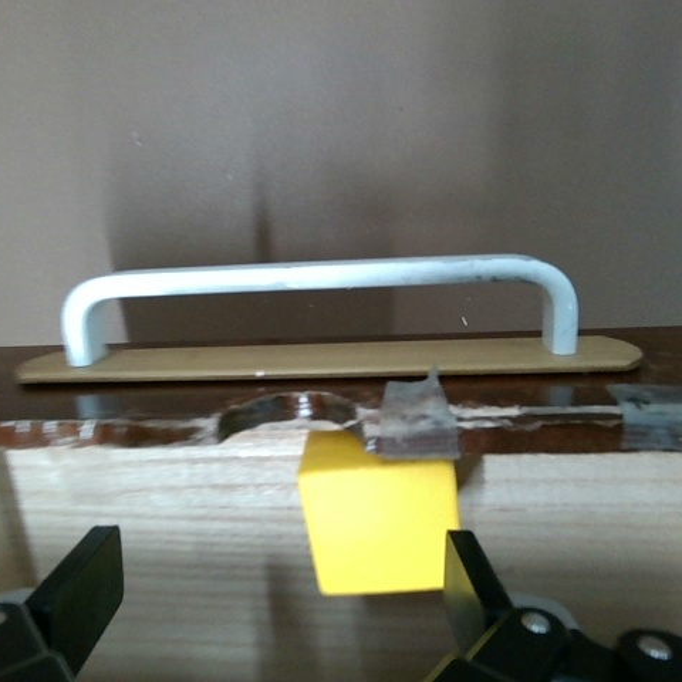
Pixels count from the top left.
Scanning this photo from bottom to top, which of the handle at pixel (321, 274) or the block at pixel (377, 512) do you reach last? the handle
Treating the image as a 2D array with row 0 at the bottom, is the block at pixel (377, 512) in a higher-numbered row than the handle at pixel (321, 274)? no
